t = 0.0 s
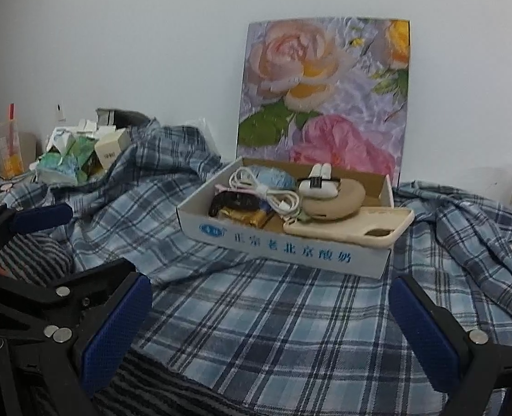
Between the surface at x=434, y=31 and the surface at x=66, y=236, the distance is 649 millimeters.
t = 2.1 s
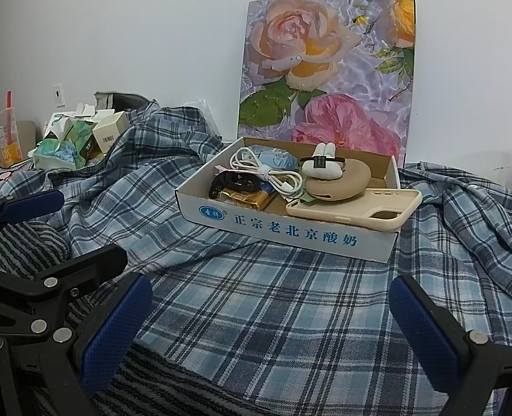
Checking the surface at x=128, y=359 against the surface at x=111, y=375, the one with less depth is the surface at x=111, y=375.
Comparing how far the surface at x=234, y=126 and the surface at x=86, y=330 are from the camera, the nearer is the surface at x=86, y=330.
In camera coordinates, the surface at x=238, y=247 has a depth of 287 millimeters.
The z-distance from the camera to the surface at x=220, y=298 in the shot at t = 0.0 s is 251 millimeters.
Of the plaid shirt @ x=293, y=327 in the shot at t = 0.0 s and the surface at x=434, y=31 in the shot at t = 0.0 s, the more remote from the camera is the surface at x=434, y=31 in the shot at t = 0.0 s.
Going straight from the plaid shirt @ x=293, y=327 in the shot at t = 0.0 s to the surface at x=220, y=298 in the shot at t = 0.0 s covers 73 millimeters.
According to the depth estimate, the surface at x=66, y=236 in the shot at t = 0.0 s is 324 millimeters from the camera.
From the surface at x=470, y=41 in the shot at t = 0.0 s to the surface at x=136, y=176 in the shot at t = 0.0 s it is 641 millimeters.
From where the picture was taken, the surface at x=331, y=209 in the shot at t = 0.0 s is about 312 millimeters away.
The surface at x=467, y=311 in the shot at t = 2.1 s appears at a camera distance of 180 millimeters.
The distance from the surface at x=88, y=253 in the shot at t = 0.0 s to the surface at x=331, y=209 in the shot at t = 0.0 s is 300 millimeters.
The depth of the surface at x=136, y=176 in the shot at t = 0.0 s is 484 millimeters.
